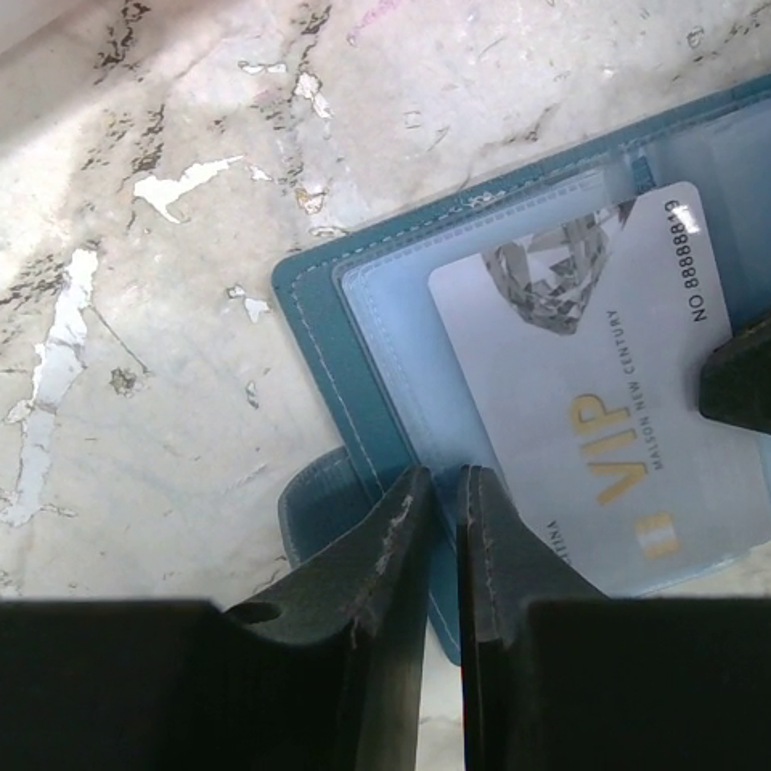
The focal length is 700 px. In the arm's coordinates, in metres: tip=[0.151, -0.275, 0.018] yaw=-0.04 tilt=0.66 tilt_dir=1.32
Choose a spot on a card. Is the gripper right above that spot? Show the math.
Card: pixel (583, 312)
Spot straight below the gripper: (445, 468)
Offset right in the image ≈ 0.028 m
Offset up in the image ≈ 0.036 m
Image right, in the arm's axes = (cos(yaw), sin(yaw)) = (cos(-0.04), sin(-0.04)) = (0.999, -0.040)
Image up, in the arm's axes = (-sin(yaw), cos(yaw)) = (0.040, 0.999)
Move = offset right · image right + offset up · image up = 0.028 · (0.999, -0.040) + 0.036 · (0.040, 0.999) = (0.029, 0.035) m
New position = tip + move = (0.151, -0.275) + (0.029, 0.035) = (0.180, -0.240) m
Length of the move = √(0.029² + 0.035²) = 0.045 m
Lined up (within 0.02 m)? 0.045 ≥ 0.02, so no
